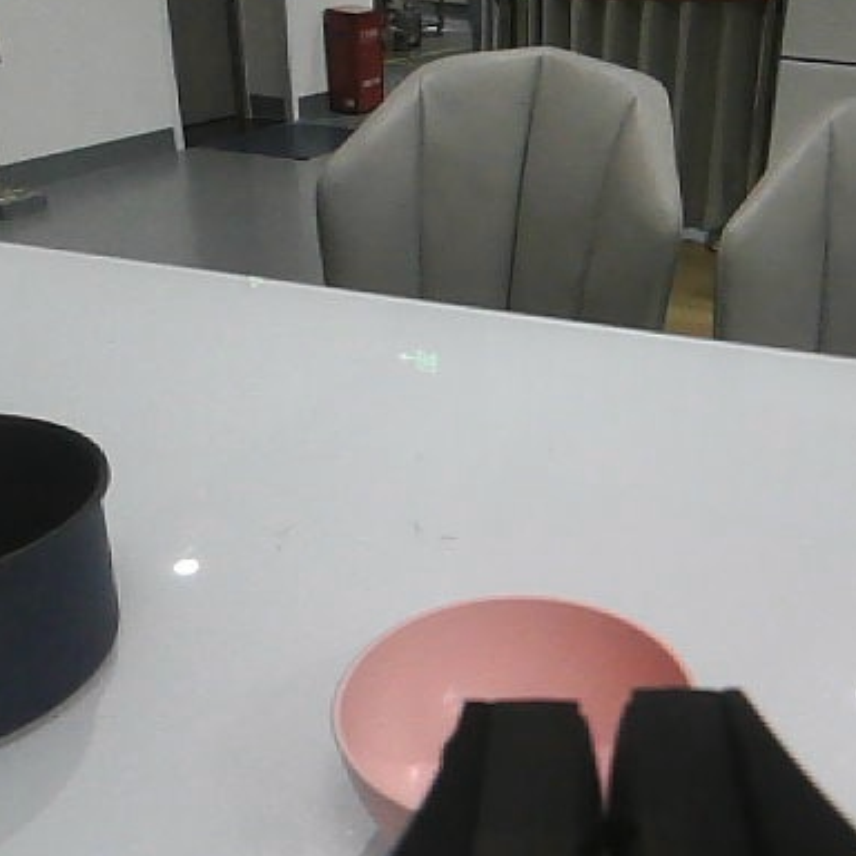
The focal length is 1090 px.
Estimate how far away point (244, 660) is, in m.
0.507
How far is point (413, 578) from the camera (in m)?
0.578
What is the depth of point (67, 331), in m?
0.881
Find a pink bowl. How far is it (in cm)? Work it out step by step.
Pixel: (487, 647)
Endpoints: (337, 739), (676, 655)
Span in the image = √((676 - 337)² + (739 - 655)²) = 349 px
Actual span ≈ 13.2 cm
Depth = focal length × actual span / span in the image = 1090 × 13.2 / 349 = 41.2 cm
